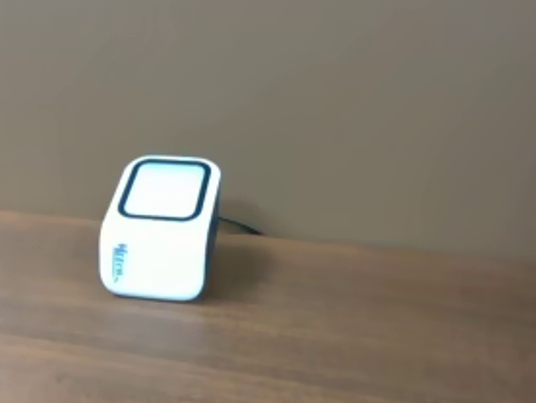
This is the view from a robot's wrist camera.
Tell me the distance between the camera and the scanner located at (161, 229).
51.3 centimetres.
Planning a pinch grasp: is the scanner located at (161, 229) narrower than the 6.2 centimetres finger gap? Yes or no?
No.
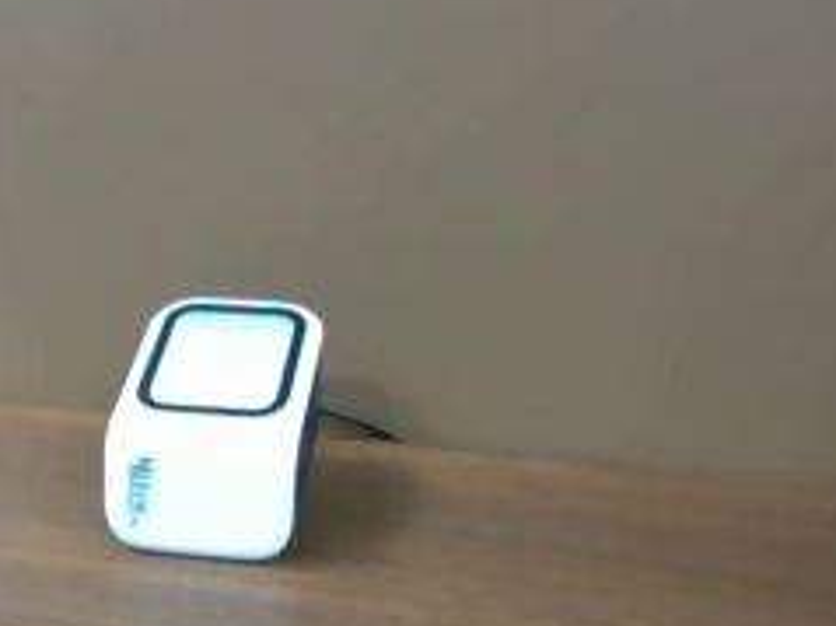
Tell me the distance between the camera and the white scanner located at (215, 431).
51.3 centimetres.
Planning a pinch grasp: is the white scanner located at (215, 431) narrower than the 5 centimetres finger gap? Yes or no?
No.
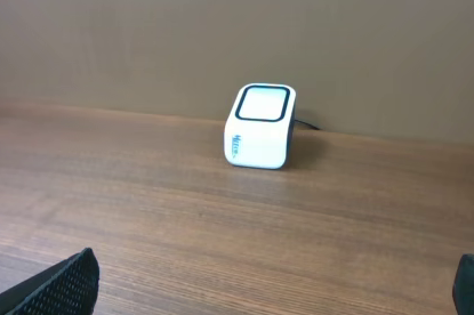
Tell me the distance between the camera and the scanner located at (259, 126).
51.4 centimetres.
